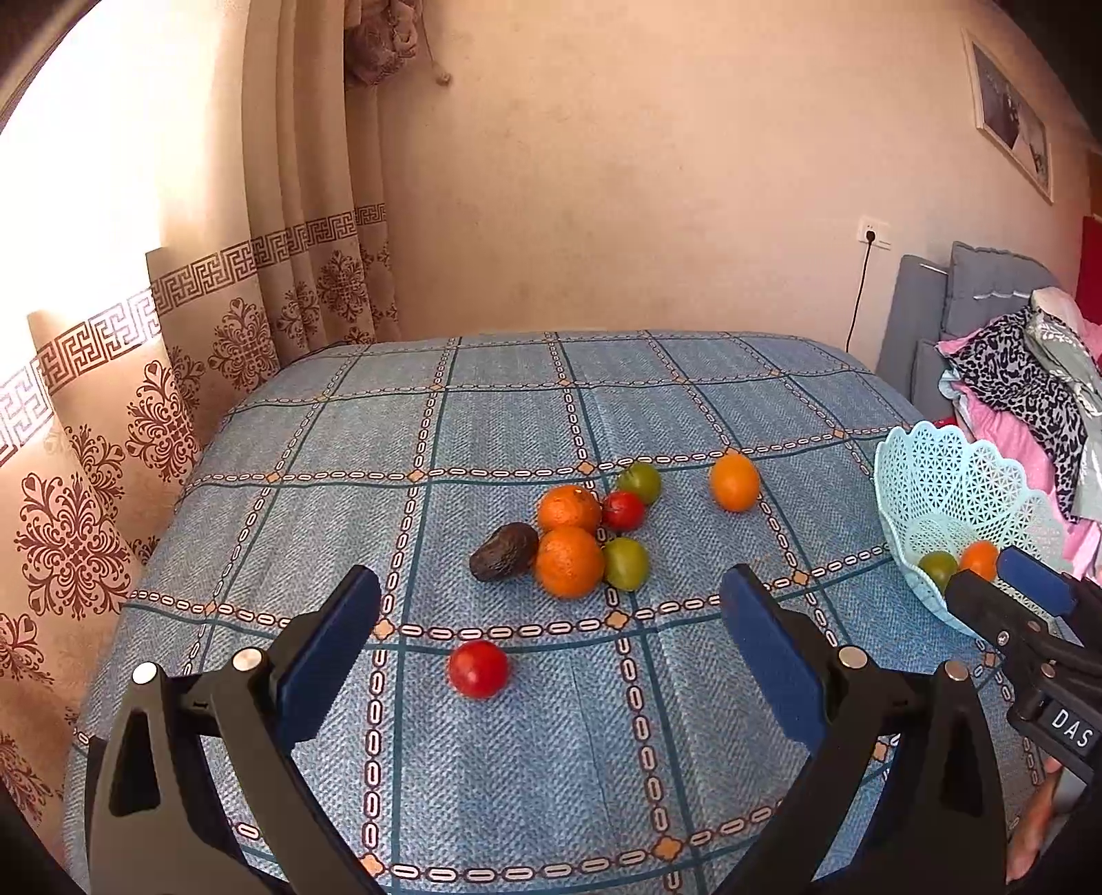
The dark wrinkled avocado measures 2.6 centimetres across.
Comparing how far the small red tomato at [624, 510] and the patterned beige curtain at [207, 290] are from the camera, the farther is the patterned beige curtain.
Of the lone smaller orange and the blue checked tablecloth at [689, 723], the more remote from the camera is the lone smaller orange.
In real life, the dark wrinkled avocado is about 4.1 centimetres long.
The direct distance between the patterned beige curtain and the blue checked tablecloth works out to 64.8 centimetres.
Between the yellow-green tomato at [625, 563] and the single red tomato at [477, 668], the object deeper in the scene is the yellow-green tomato.
